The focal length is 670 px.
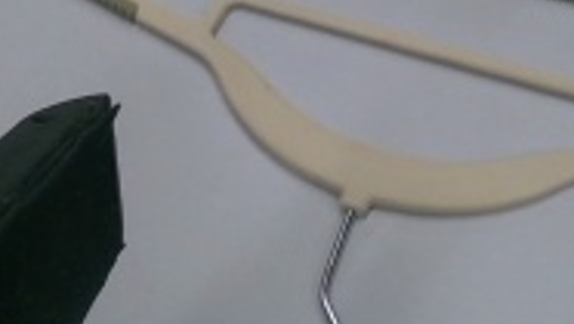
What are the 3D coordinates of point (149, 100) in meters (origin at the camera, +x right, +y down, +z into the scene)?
(-0.047, -0.021, 0.229)

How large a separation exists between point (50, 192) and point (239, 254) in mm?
121

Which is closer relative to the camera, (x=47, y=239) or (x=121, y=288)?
(x=47, y=239)

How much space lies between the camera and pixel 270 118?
0.222 meters

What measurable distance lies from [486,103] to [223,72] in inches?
3.61

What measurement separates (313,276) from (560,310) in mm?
69

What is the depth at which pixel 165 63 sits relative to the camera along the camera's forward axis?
0.239m

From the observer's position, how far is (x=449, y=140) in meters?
0.219

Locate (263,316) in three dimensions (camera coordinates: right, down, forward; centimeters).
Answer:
(-0.6, 4.1, 18.8)

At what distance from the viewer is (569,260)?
0.195 m

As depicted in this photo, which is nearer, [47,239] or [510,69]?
[47,239]

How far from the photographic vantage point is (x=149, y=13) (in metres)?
0.251

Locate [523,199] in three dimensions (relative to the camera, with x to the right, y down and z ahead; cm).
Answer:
(7.3, 1.1, 20.6)

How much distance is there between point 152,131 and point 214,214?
0.125ft

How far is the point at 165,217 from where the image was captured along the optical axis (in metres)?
0.205

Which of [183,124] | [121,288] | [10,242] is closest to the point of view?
[10,242]

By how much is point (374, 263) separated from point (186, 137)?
7.4 centimetres

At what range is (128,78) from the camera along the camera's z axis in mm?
235

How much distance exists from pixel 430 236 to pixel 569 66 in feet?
0.295

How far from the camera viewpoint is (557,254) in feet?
0.643

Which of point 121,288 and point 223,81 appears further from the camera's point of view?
point 223,81

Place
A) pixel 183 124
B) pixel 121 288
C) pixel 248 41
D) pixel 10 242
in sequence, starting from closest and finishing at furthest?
pixel 10 242, pixel 121 288, pixel 183 124, pixel 248 41

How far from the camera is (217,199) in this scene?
20.8 centimetres
